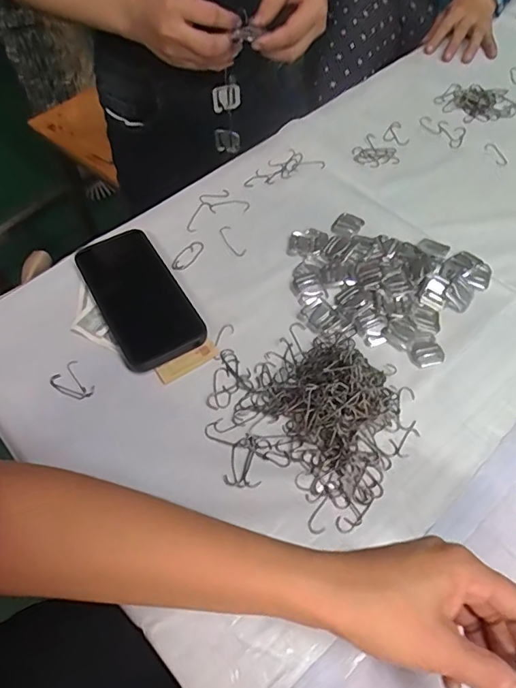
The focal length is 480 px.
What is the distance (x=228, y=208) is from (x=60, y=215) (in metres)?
0.927

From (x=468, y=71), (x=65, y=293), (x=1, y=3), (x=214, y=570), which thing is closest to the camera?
(x=214, y=570)

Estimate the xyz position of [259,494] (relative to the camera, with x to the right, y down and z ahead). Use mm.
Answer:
(1, 122, 391)

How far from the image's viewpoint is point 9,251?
126.2 cm

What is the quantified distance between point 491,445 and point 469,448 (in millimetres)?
19

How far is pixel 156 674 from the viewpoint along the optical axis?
1.438 ft

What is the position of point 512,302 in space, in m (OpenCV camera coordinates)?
(0.262, -0.043, 0.496)

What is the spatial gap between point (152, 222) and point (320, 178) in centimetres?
22.0

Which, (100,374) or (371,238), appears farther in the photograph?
(371,238)

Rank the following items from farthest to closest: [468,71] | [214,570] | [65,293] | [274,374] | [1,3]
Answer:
[1,3], [468,71], [65,293], [274,374], [214,570]

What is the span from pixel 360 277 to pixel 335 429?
179 millimetres

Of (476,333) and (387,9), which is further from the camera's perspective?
(387,9)

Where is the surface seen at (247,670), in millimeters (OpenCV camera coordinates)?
(-7, 224, 331)

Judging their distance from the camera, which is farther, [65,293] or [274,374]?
[65,293]

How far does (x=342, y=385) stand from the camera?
40.7 cm

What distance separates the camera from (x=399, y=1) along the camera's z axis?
3.367 ft

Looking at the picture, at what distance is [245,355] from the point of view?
464 millimetres

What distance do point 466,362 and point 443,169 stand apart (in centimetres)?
29.3

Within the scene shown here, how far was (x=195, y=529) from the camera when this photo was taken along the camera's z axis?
268 millimetres

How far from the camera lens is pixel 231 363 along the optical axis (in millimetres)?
461

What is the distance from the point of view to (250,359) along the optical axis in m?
0.461

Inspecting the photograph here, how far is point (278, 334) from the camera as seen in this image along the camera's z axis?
0.475 metres

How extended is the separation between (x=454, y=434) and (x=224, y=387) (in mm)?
206
